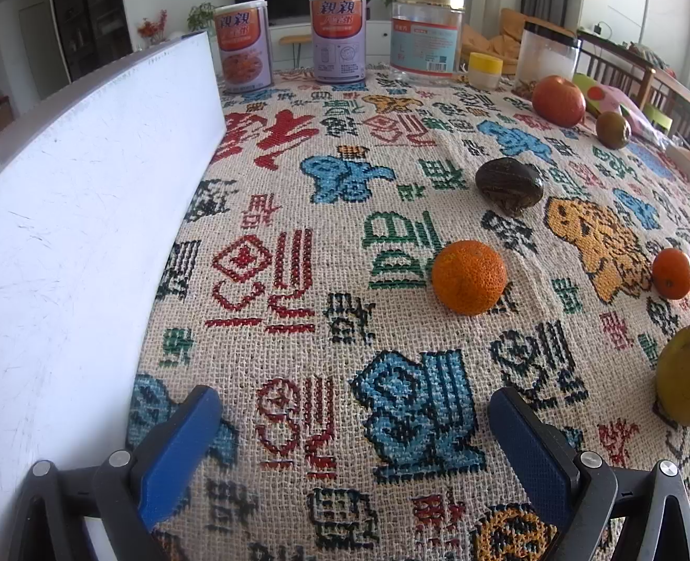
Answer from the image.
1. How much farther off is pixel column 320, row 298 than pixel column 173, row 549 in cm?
6.8
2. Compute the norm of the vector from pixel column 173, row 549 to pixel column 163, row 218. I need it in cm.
15.9
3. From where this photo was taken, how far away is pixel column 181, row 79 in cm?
15.9
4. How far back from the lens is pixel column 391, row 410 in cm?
10.9
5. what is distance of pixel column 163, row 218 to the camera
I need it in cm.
15.6
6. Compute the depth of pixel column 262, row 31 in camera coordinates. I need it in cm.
29.1
